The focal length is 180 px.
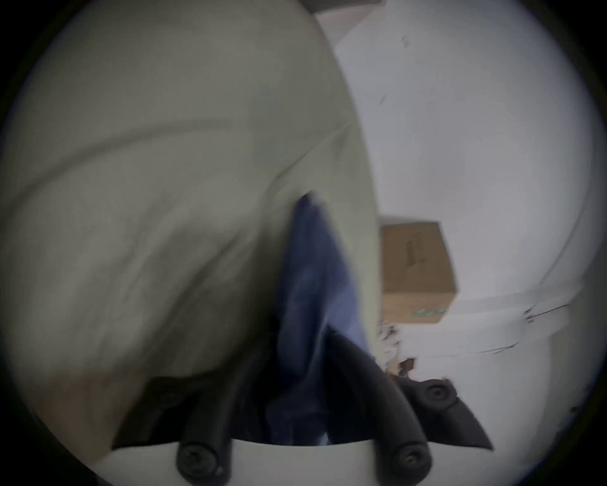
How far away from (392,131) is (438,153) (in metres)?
0.315

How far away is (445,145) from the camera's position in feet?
2.368

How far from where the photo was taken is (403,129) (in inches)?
30.05

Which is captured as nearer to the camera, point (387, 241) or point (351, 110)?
point (351, 110)

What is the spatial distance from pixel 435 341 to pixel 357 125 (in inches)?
132.47

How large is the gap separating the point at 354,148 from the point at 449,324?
10.451 feet

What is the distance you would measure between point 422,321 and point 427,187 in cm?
99.1

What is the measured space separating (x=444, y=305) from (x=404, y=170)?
35.30 inches

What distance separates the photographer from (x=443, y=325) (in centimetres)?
218.5

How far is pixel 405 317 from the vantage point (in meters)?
1.106

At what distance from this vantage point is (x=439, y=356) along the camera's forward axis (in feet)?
6.750

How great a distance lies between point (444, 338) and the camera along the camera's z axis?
7.136 ft

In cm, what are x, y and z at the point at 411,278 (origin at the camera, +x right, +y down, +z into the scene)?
(64.7, 21.1, 94.6)

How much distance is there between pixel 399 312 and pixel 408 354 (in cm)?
221.3

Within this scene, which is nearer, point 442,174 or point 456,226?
point 442,174

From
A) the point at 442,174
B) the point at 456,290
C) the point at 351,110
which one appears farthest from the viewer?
the point at 442,174

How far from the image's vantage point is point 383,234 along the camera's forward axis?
1.272 m

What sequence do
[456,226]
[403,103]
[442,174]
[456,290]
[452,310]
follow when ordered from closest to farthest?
[403,103]
[456,290]
[442,174]
[456,226]
[452,310]

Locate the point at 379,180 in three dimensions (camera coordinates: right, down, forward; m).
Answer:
(0.491, -0.409, 1.056)

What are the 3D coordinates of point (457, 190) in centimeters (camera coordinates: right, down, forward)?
(102.8, -35.6, 88.2)

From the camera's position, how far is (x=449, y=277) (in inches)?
32.81

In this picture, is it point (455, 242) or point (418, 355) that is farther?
point (418, 355)

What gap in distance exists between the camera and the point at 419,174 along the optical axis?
0.927 meters
